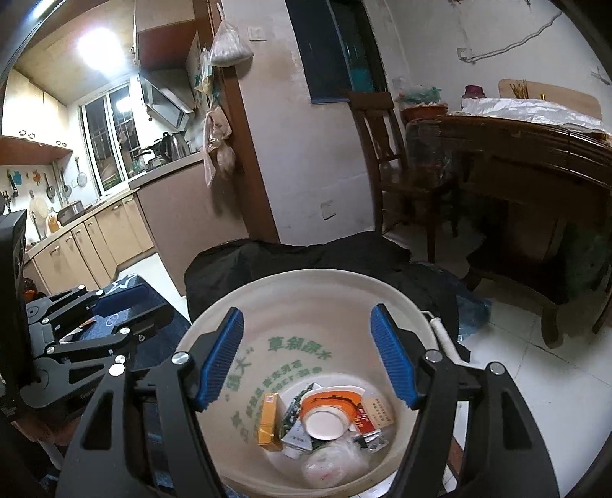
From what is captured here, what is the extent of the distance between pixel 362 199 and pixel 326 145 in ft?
1.335

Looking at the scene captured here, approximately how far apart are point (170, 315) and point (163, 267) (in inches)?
82.80

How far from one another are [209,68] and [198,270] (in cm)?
89.7

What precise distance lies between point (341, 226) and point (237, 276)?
692mm

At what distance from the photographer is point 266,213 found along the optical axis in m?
1.037

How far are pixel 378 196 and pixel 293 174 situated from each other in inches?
21.82

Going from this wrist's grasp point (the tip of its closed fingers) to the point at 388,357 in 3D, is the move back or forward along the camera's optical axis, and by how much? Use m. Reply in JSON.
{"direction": "back", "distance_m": 0.036}

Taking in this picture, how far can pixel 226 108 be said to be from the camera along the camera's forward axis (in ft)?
2.633

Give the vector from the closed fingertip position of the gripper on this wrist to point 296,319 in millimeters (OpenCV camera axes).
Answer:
(-17, 54, 180)

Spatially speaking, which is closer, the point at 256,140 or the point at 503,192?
the point at 503,192

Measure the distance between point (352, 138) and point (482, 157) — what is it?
2.802 ft

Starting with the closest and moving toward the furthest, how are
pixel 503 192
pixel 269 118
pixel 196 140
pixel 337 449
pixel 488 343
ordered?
pixel 337 449, pixel 503 192, pixel 488 343, pixel 269 118, pixel 196 140

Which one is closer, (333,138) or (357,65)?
(333,138)

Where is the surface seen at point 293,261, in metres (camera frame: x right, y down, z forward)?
(-0.064, 0.035, 0.990)

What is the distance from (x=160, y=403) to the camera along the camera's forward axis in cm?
5.2

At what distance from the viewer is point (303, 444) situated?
0.240 meters

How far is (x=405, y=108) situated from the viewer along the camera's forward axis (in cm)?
122.1

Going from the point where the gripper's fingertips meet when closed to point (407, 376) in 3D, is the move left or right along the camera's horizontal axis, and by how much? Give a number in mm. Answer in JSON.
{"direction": "right", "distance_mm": 35}

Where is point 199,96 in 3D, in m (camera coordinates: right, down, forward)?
(-0.743, -1.063, 1.201)

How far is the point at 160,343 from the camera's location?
0.452 metres

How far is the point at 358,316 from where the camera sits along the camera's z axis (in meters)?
0.267

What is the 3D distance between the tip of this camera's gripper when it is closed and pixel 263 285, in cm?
15.9

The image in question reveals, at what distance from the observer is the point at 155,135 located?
2.183 meters

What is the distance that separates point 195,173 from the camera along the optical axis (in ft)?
3.375

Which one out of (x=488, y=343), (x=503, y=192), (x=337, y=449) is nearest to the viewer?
(x=337, y=449)

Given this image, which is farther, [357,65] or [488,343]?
[357,65]

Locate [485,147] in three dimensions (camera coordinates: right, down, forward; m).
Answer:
(0.352, -0.209, 0.330)
